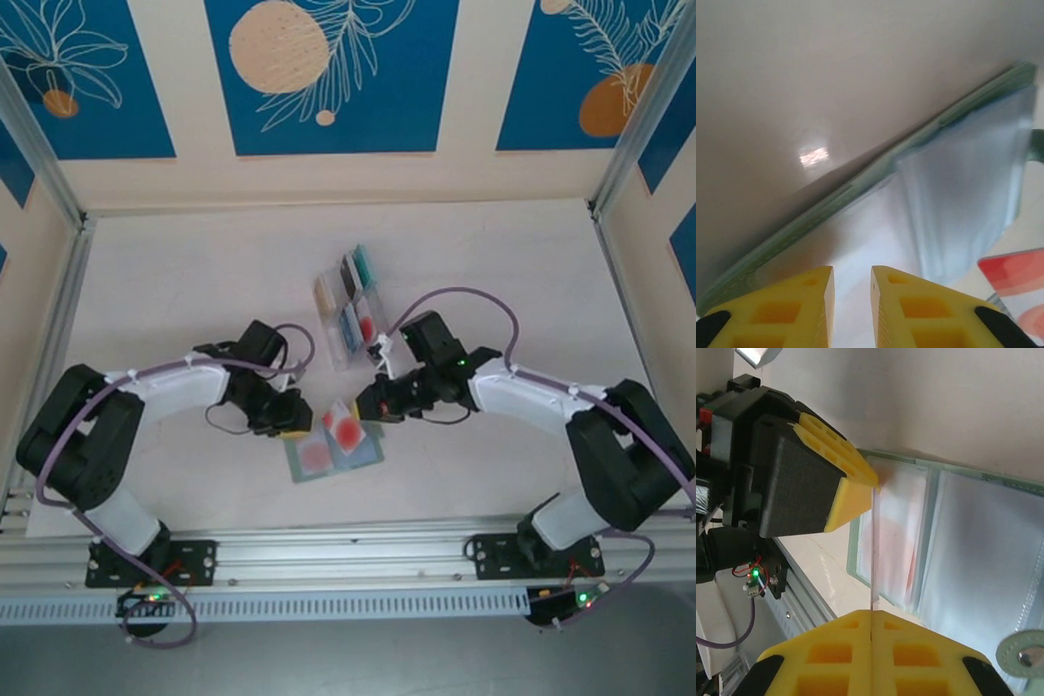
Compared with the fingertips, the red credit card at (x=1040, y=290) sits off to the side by 7.8cm right.
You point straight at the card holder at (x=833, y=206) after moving 0.7cm left and 2.0cm up.
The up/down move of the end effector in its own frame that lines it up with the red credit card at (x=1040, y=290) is 2.3cm down.
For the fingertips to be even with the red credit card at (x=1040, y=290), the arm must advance 1.6cm.
